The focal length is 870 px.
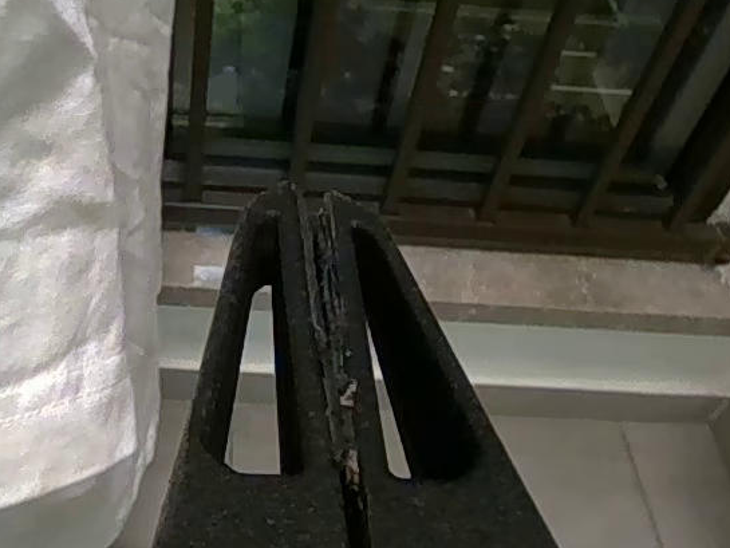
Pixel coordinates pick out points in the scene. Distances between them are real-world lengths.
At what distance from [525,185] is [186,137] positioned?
1.471 ft

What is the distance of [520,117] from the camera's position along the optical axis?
1.055m

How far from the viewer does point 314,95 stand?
99.3 centimetres

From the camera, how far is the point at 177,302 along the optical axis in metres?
1.055

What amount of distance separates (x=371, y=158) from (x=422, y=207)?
9.2cm

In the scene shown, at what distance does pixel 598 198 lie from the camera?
113.8cm

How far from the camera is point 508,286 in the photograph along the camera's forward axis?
1.135 metres

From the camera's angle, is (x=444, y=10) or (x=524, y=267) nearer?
(x=444, y=10)

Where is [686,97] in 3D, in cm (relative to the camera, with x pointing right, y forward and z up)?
(39.1, 112.4, 21.9)

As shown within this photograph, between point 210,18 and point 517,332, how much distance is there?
0.600 m

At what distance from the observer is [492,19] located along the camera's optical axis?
97.6cm

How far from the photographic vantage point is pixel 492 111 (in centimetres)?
108.4

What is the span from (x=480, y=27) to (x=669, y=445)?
28.21 inches

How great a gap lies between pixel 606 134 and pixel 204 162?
0.503 meters

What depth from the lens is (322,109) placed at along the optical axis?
3.361 feet

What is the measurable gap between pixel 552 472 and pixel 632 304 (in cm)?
28.7

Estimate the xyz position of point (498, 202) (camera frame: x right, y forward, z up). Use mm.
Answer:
(166, 1133, 91)

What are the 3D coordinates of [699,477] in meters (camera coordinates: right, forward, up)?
(0.473, 1.328, -0.291)

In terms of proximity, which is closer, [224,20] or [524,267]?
[224,20]

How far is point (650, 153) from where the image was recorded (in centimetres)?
119.0
